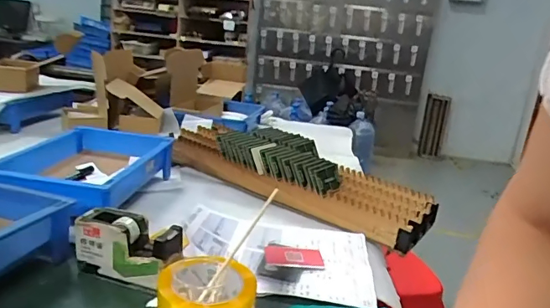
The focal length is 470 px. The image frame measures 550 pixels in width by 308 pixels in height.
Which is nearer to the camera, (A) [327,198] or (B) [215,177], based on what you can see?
(A) [327,198]

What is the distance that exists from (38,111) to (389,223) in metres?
0.902

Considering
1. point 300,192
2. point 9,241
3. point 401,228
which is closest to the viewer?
point 9,241

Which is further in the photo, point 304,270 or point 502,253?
point 304,270

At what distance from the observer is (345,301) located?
2.007 feet

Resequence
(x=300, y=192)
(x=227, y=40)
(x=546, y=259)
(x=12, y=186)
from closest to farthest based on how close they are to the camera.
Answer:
(x=546, y=259), (x=12, y=186), (x=300, y=192), (x=227, y=40)

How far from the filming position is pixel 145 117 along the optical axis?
48.07 inches

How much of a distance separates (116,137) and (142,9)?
200.2 centimetres

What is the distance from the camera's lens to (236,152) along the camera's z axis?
2.987 feet

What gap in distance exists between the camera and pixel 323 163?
34.13 inches

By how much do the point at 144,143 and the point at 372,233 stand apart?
0.477m

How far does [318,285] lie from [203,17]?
220.7cm

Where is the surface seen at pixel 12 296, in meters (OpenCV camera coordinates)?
(-0.305, 0.166, 0.545)

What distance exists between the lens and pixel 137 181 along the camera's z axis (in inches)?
32.78

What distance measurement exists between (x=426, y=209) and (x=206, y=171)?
0.442m

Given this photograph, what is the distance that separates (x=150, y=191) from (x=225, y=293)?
36.1 centimetres

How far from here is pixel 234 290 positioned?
1.855 ft

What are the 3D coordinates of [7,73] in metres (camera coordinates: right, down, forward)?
(-0.655, -0.198, 1.147)

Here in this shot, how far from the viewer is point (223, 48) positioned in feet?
9.504

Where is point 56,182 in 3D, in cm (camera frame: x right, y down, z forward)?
(-31.3, 4.1, 67.2)

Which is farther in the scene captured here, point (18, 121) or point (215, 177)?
point (18, 121)

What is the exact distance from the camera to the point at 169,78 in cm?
133.3

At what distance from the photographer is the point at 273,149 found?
92.1cm
